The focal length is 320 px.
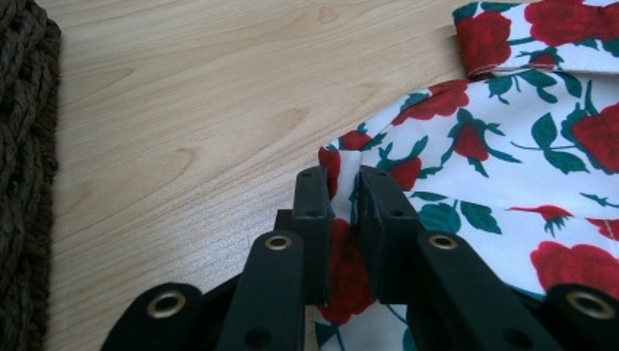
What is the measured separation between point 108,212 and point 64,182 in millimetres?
26

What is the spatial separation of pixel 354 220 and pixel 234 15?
0.141 meters

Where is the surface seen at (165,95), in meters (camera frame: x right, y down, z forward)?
(-0.067, -0.037, 0.147)

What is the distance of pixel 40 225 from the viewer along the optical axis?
0.108 metres

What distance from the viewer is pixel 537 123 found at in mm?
111

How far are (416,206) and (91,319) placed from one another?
109mm

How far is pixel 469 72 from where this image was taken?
143 millimetres

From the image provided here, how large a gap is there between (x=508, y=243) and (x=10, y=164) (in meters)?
0.155

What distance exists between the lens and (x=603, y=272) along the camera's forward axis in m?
0.085

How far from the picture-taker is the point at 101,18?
17.9 cm

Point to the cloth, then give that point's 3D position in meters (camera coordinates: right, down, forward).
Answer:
[511, 146], at (0.069, -0.010, 0.108)

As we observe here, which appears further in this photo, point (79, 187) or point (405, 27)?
point (405, 27)

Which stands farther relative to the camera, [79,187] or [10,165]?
[79,187]

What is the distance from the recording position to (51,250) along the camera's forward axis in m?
0.111

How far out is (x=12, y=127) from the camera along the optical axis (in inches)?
4.31

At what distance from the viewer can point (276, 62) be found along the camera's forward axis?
0.509 ft

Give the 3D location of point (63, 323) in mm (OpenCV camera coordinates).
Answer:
(-78, 47, 100)

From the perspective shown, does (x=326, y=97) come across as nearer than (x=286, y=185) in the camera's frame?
No
